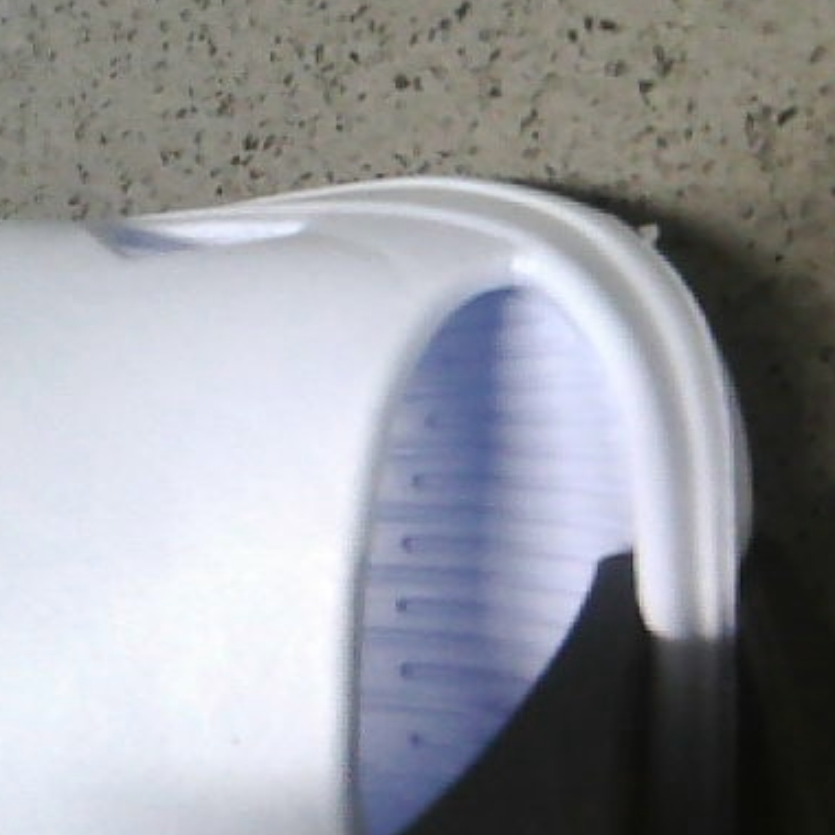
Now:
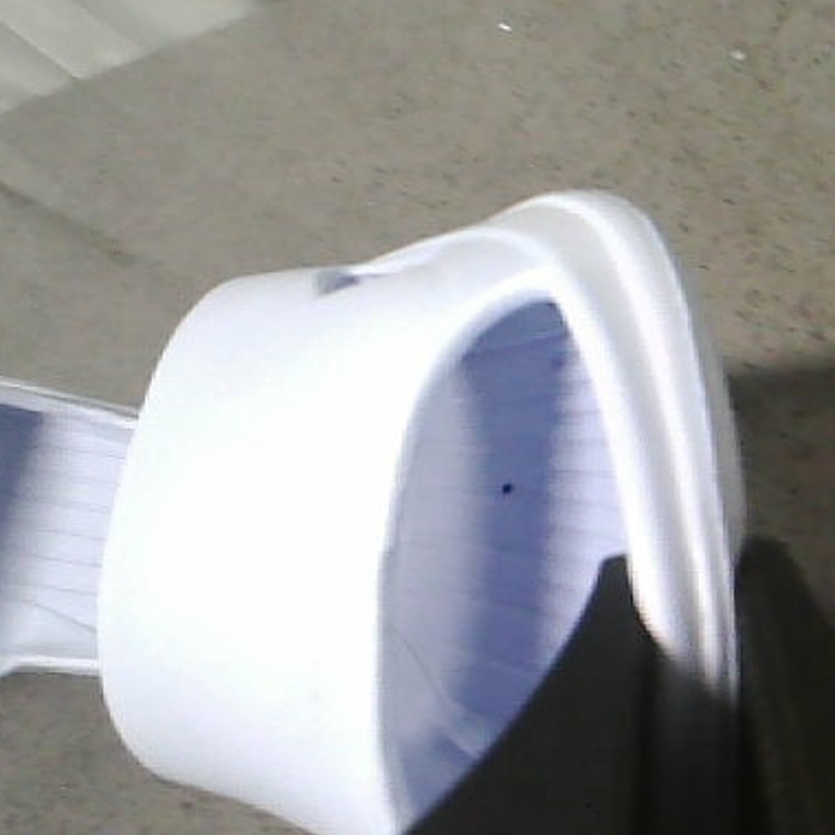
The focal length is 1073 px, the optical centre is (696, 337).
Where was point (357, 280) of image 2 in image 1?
moved
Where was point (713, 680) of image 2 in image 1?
moved
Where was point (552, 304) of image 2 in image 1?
moved
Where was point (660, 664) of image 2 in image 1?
on the gripper
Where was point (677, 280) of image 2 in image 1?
moved
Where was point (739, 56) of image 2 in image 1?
out of view
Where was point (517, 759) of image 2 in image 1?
on the gripper
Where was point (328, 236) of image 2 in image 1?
out of view
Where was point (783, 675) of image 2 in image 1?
on the gripper
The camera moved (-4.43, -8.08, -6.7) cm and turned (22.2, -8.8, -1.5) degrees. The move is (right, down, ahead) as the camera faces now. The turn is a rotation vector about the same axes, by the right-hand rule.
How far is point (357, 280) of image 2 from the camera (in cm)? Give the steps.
Same point in image 1: it moved, so can't triangulate
Depth by eye ≈ 15.3 cm
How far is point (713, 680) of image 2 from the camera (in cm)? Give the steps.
Same point in image 1: it moved, so can't triangulate
Depth by eye ≈ 9.4 cm
